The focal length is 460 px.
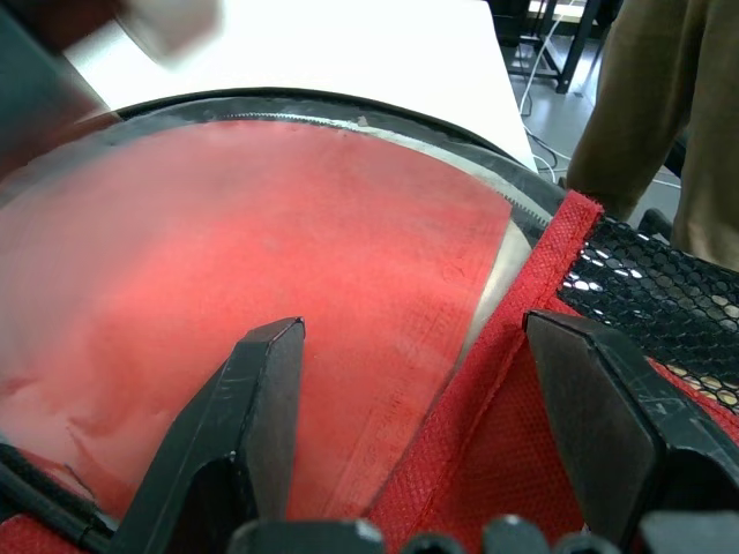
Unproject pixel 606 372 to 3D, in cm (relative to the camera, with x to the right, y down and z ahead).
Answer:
(3.8, 1.5, 7.2)

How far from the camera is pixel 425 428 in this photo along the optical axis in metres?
0.096

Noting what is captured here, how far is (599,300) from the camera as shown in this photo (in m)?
0.122

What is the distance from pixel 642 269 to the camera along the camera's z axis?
0.126 metres

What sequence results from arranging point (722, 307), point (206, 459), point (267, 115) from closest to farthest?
point (206, 459) → point (722, 307) → point (267, 115)

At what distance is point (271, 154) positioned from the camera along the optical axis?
164 millimetres

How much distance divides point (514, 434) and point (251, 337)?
0.193ft

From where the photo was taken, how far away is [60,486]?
0.085 m

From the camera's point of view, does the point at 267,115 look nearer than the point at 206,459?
No

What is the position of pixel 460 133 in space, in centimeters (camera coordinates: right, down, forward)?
(3.5, -5.7, 17.7)

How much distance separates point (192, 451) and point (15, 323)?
80 mm

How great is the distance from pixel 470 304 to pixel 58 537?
9.8 cm

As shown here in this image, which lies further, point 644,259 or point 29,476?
point 644,259

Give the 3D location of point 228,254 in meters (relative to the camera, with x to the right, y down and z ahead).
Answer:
(-0.040, -0.007, 0.129)

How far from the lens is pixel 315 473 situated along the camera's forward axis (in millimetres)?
92

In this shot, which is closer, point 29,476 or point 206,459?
point 206,459

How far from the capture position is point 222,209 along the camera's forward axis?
0.143 meters

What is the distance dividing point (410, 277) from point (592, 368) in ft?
0.192

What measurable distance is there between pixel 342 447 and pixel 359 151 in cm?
10.8

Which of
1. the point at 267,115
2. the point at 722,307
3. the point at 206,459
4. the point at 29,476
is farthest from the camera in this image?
the point at 267,115

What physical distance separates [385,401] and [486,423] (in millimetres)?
23

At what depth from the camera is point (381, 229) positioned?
139mm

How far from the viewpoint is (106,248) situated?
129 millimetres
